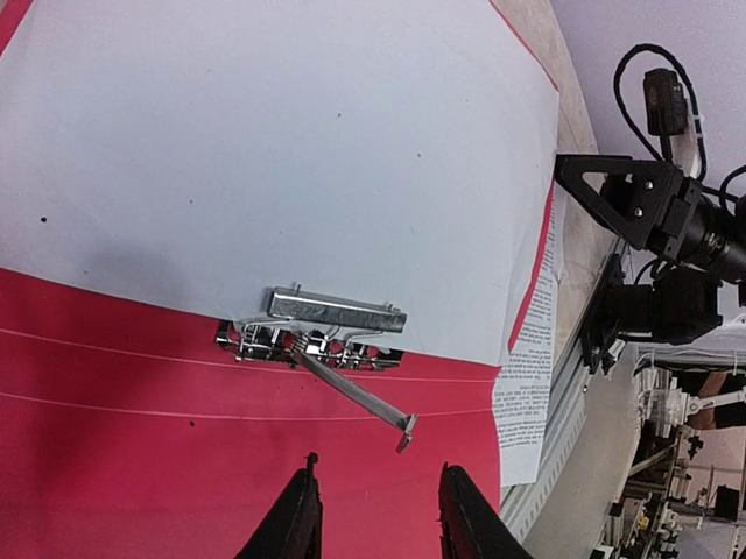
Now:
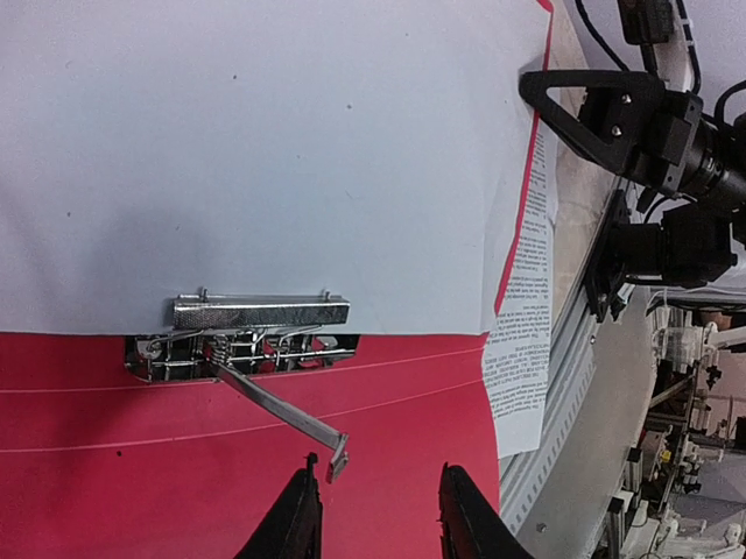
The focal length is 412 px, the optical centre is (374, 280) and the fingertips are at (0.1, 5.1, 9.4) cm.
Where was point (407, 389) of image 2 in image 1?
[433, 406]
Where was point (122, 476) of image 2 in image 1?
[192, 447]
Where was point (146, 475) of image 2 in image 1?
[212, 449]
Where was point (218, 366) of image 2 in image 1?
[298, 351]
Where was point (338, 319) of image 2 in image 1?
[397, 328]
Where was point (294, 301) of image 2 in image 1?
[366, 306]
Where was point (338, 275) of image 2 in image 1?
[398, 294]
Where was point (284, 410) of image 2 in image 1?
[359, 392]
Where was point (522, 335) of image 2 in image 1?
[526, 376]
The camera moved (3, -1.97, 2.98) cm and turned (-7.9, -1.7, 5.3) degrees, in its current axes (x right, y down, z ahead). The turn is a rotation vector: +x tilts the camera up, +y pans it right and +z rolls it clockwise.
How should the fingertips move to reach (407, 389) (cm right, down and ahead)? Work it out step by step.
Same point in image 1: (433, 406)
Lens distortion: small
With the camera's turn undone = (433, 406) rotated by (7.9, 1.7, -5.3) degrees = (452, 340)
Parallax in y = 340 − 389 = -49 px
Pixels from centre = 340 − 280 = 60 px
Depth = (focal length × move down − pixels from centre × move ahead) ÷ parallax = (412 × (-1.97) − 60 × 2.98) ÷ (-49) = (-811.64 − 178.8) ÷ (-49) = -990.44 ÷ (-49) = 20.2 cm
Right of the camera ≈ 1.7 cm
Down from the camera ≈ 5.5 cm
Offset = (right, down, depth) − fingertips = (1.7, 5.5, 20.2) − (0.1, 5.1, 9.4) = (1.6, 0.4, 10.8) cm
Between the fingers? no
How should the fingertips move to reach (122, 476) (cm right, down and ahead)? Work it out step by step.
Same point in image 1: (192, 447)
Lens distortion: too large to triangulate
Depth ≈ 11.5 cm
Right of the camera ≈ -8.9 cm
Down from the camera ≈ 6.9 cm
Offset = (right, down, depth) − fingertips = (-8.9, 6.9, 11.5) − (0.1, 5.1, 9.4) = (-9.0, 1.8, 2.1) cm
Between the fingers? no
